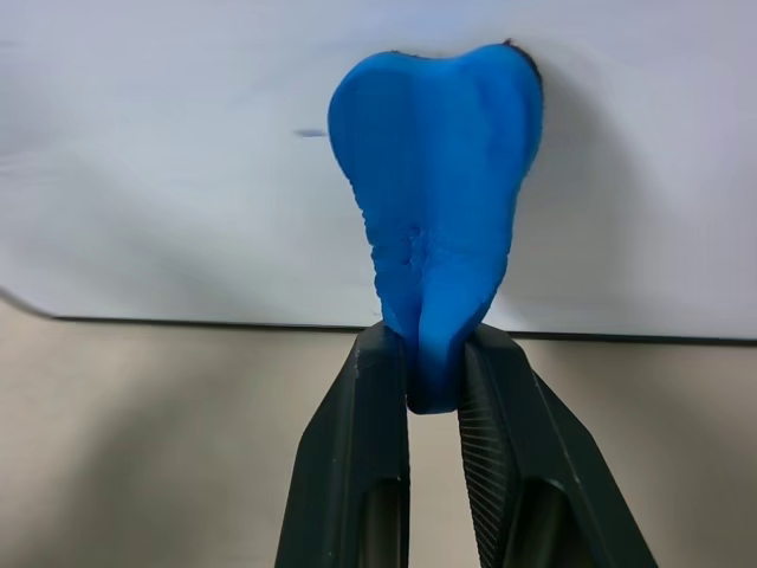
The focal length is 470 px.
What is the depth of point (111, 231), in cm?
13.6
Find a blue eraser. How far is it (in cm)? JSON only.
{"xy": [434, 136], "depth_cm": 7.7}
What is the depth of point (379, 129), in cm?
7.8
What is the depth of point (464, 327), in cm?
8.3
